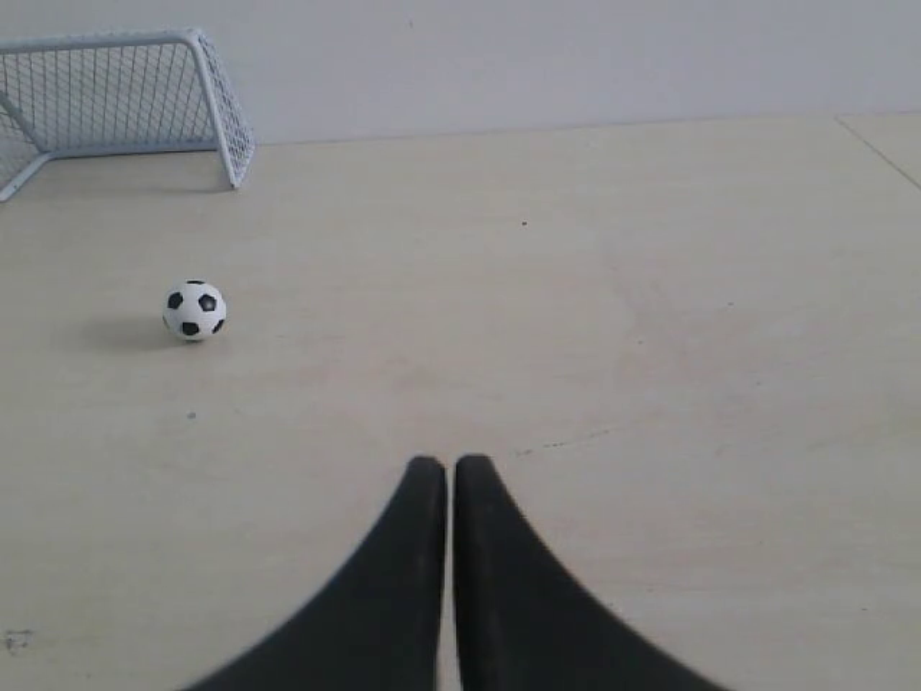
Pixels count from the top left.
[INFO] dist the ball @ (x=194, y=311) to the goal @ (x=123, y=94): 317 millimeters
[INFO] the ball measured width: 34 millimeters
